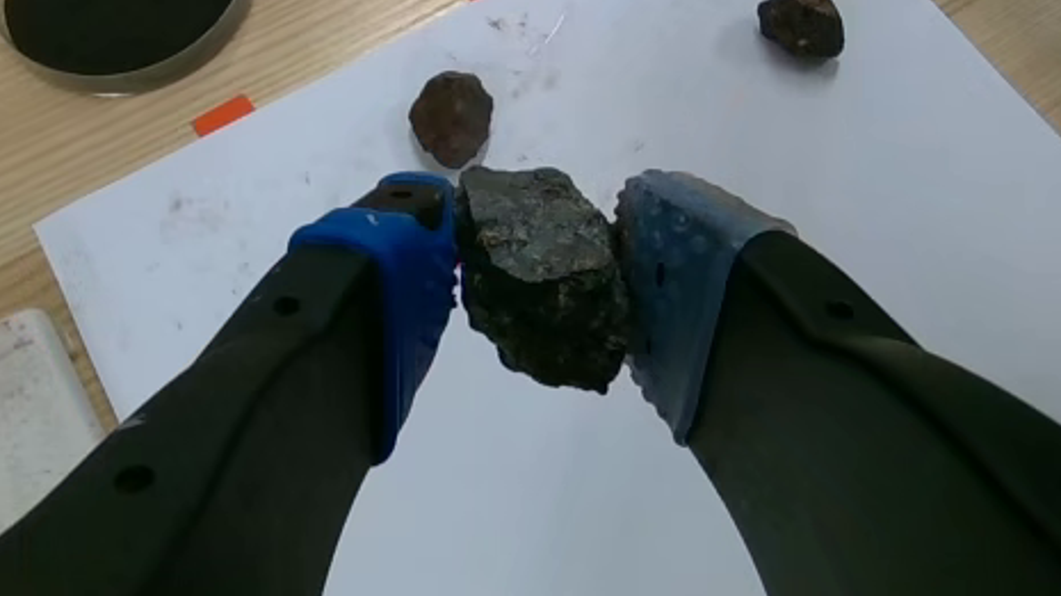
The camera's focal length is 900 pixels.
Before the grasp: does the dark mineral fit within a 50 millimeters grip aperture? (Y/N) Y
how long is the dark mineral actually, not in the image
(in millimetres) 34 millimeters
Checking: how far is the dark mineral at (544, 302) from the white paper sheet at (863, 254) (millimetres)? 179 millimeters
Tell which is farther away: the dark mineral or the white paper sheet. The white paper sheet
